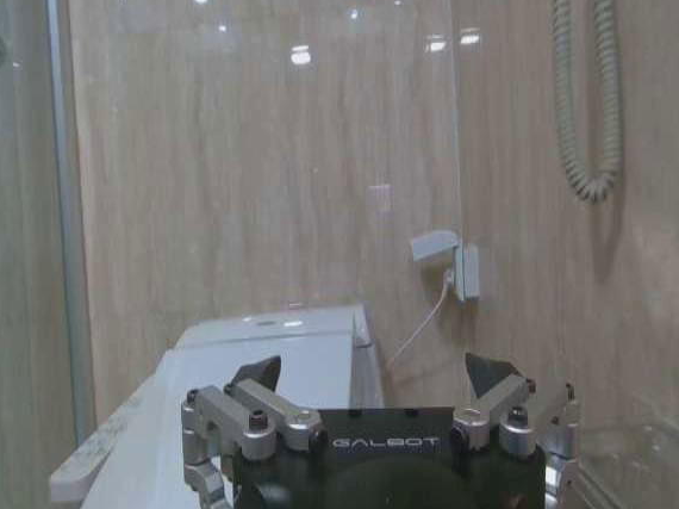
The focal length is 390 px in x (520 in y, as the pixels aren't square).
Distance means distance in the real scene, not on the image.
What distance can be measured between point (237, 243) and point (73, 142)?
1.666 feet

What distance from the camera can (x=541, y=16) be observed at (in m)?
0.530

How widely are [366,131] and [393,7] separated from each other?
0.259 metres

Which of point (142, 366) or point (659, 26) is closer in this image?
point (659, 26)

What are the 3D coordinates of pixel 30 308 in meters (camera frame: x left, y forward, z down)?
(0.783, 1.001, 0.102)

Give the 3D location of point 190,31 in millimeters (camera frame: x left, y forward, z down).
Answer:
(412, 1068, -462)

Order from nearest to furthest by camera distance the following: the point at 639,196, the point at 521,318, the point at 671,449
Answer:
1. the point at 671,449
2. the point at 639,196
3. the point at 521,318

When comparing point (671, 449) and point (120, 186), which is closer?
point (671, 449)

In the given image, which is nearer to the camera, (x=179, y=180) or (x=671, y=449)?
(x=671, y=449)

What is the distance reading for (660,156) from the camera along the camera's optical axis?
32.0cm

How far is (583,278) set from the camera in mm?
449

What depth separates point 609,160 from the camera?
1.198 ft

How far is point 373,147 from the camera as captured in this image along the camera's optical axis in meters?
1.042

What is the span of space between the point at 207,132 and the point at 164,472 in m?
0.712

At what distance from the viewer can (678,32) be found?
0.976 feet

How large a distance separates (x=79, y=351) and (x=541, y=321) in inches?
46.28

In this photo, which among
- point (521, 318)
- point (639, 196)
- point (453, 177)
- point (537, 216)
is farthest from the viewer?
point (453, 177)

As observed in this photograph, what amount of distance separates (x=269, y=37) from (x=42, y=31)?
61.1 centimetres

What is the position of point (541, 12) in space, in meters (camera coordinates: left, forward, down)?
(-0.292, 0.530, -0.262)

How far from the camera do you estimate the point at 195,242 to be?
1089mm

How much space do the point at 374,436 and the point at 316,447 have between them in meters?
0.020

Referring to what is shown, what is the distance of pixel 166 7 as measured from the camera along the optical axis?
1.072 m

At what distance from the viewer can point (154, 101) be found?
1085 millimetres
